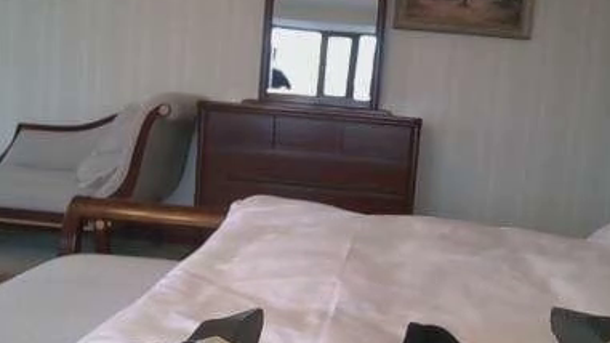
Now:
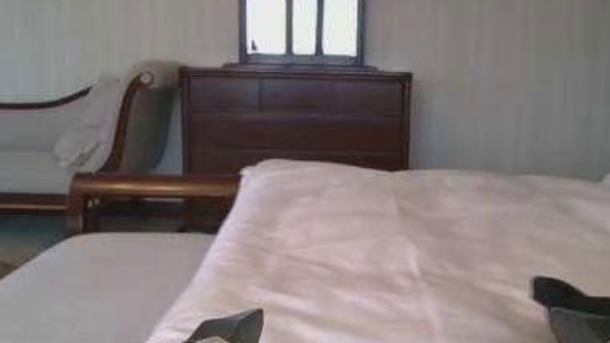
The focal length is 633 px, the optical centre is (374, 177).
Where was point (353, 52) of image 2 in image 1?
[367, 95]
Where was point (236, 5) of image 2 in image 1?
[259, 45]
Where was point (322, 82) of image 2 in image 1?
[334, 123]
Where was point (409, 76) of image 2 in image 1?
[419, 121]
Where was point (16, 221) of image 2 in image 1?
[35, 238]
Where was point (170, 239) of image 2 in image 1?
[153, 265]
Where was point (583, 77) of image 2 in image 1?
[596, 133]
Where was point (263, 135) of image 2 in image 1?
[273, 170]
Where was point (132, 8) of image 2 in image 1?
[161, 42]
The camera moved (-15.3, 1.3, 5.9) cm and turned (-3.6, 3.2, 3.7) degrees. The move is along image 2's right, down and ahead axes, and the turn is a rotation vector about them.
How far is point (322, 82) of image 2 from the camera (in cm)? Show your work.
In image 1: (334, 123)
Lens distortion: small
With the camera's turn undone = (334, 123) rotated by (3.6, -3.2, -3.7) degrees = (293, 86)
Disparity in x = 293 − 322 = -29 px
Pixels from centre = 293 − 374 = -81 px
Depth = (focal length × move right − pixels from centre × move ahead) / disparity = (633 × (-15.3) − (-81) × 5.9) / (-29) = (-9684.9 − (-477.9)) / (-29) = -9207 / (-29) = 317.5 cm
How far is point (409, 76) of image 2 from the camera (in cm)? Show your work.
In image 1: (419, 121)
Lens distortion: small
With the camera's turn undone = (419, 121) rotated by (3.6, -3.2, -3.7) degrees = (379, 79)
Disparity in x = 379 − 409 = -30 px
Pixels from centre = 379 − 374 = 5 px
Depth = (focal length × move right − pixels from centre × move ahead) / disparity = (633 × (-15.3) − 5 × 5.9) / (-30) = (-9684.9 − 29.5) / (-30) = -9714.4 / (-30) = 323.8 cm
